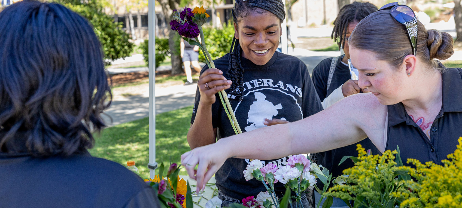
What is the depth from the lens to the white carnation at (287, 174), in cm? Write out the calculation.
Edge pixels: (275, 179), (296, 168)
Real span across the line of sight ≈ 7.6 cm
Span in the image = √((296 − 275)² + (179 − 168)²) = 24 px
Focal length ≈ 350 px
Distance from the camera = focal length × real span / span in the image = 350 × 7.6 / 24 = 110.8 cm
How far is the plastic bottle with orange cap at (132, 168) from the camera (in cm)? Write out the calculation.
Edge pixels: (127, 161), (138, 174)
Real span across the line of sight ≈ 9.2 cm
Span in the image = √((138 − 127)² + (174 − 161)²) = 17 px
Distance from the camera = focal length × real span / span in the image = 350 × 9.2 / 17 = 189.4 cm
